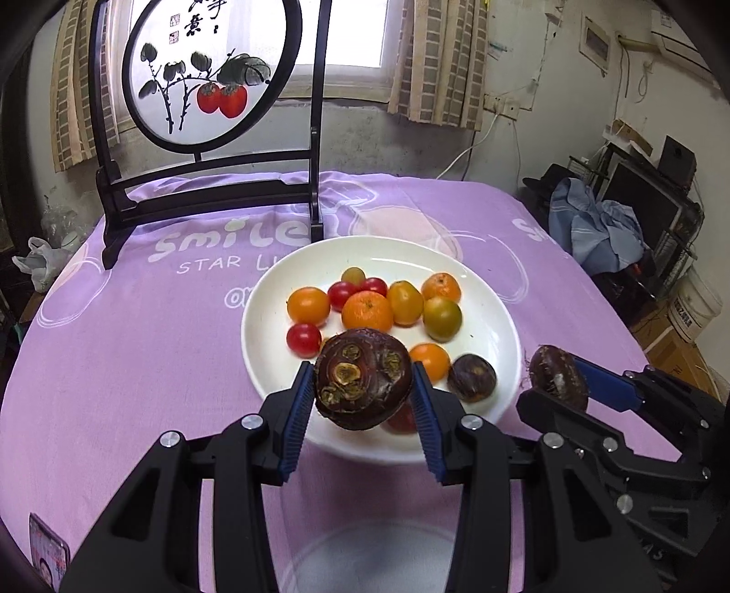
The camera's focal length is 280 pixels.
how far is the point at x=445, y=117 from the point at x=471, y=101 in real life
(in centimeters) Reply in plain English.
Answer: The point at x=445, y=117 lies at a distance from the point at x=471, y=101 of about 12.3cm.
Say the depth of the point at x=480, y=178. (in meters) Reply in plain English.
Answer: Measured from the camera, the point at x=480, y=178 is 1.070m away.
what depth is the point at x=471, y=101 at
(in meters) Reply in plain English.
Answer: The point at x=471, y=101 lies at roughly 0.697m from the camera.
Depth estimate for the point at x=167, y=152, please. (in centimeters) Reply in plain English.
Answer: The depth of the point at x=167, y=152 is 74.3cm.
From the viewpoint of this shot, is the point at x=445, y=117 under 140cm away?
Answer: yes
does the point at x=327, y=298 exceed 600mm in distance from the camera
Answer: no
